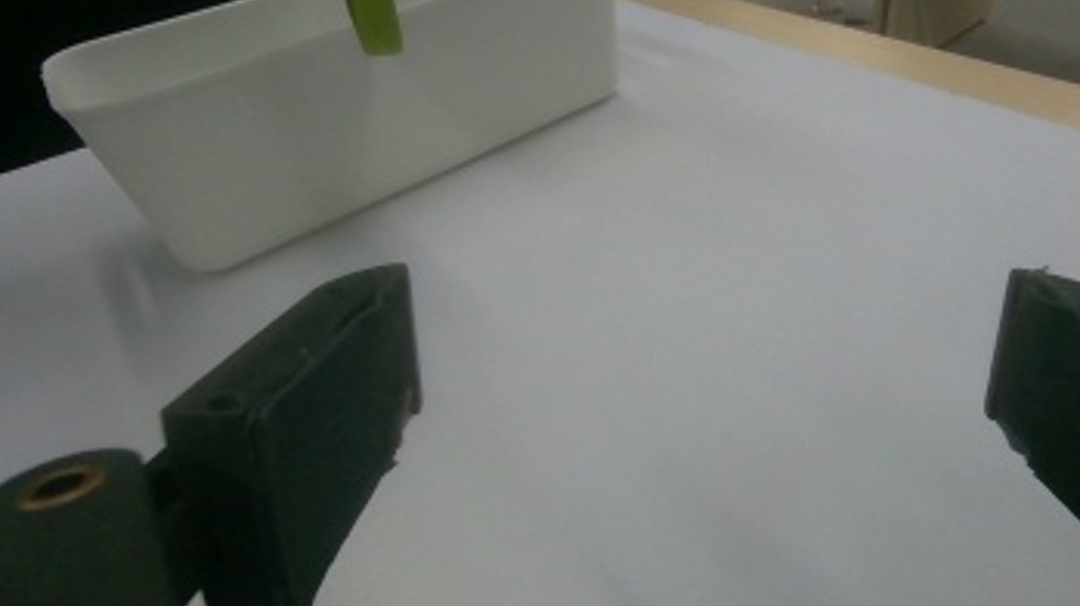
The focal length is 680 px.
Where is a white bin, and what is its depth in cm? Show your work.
Pixel: (338, 81)
Edges: (107, 169), (613, 25)
Size in pixels = √((613 − 107)² + (169 − 25)²) = 526 px
True size ≈ 25.6 cm
Depth = focal length × true size ÷ size in pixels = 680 × 25.6 ÷ 526 = 33.1 cm
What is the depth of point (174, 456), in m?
0.06
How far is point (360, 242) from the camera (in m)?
0.33
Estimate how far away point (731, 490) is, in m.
0.21
